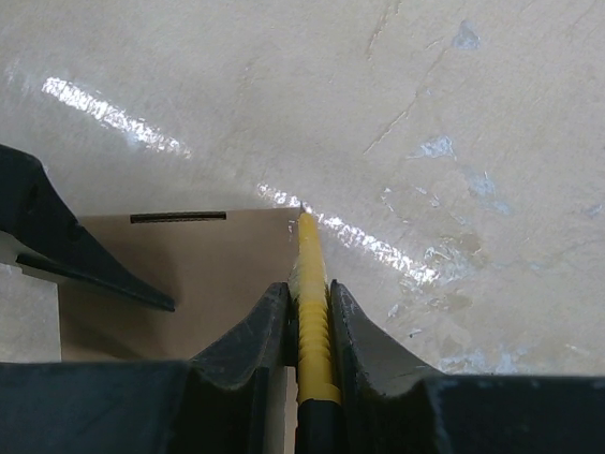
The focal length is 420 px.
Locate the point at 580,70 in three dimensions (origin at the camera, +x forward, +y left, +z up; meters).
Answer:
(0.262, -0.175, 0.099)

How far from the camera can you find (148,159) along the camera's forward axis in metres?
0.26

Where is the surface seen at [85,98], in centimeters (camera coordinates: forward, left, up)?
(25.6, 13.0, 7.7)

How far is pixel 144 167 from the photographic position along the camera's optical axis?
0.26m

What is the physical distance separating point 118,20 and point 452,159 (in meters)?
0.22

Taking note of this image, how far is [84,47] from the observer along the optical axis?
0.26 m

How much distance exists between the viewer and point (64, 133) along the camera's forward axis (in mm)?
255

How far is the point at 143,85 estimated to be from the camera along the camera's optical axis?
0.842 feet

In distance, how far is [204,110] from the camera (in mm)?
257

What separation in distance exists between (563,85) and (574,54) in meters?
0.02

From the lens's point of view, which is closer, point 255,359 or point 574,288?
point 255,359

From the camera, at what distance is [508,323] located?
10.19 inches

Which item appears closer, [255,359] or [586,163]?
[255,359]

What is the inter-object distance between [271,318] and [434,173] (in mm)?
186

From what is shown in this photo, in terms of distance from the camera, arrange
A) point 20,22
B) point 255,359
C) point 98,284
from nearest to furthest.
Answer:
point 255,359 < point 98,284 < point 20,22

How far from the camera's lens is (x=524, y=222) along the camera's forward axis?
26.0 centimetres

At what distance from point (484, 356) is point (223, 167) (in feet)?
0.65

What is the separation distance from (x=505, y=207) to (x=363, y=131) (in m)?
0.10

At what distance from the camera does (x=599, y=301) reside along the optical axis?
26.0 centimetres

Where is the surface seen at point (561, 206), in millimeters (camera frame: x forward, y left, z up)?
(260, -163, 13)

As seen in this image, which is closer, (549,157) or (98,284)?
(98,284)

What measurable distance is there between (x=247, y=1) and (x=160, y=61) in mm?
64

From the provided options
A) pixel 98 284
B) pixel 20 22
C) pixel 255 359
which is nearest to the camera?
pixel 255 359
